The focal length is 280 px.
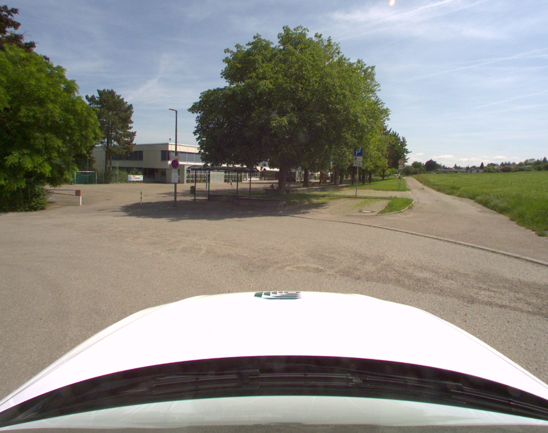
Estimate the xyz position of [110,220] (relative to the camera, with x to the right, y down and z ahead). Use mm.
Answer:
(-7549, 126, 13086)

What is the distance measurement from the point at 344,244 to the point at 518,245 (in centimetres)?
384

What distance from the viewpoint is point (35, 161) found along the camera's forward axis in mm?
14826

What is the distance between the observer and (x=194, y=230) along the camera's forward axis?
389 inches

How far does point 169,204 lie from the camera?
19350 millimetres

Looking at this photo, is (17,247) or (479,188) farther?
(479,188)

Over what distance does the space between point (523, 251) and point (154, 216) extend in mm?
14007

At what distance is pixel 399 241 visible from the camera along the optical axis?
7.30 m

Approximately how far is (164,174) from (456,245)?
205 ft

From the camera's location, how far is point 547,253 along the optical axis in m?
5.75

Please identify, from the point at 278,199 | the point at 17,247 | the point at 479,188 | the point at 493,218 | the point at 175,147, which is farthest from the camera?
the point at 175,147

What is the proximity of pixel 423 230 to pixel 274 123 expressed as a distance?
24.3 ft

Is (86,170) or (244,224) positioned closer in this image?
(244,224)

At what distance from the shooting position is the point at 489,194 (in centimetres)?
1734

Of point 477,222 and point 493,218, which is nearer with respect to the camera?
point 477,222

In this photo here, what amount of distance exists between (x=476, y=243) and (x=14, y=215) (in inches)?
807

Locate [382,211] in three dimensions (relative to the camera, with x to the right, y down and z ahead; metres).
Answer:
(5.15, -0.27, 13.49)

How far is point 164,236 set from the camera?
347 inches

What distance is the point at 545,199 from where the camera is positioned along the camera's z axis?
11.2m

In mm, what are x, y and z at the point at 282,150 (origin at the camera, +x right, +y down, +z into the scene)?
(455, -3687, 15560)

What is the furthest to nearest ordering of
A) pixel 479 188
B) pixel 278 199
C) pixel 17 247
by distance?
pixel 479 188 > pixel 278 199 > pixel 17 247

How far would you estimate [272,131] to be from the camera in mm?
15135

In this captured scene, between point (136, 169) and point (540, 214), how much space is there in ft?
220
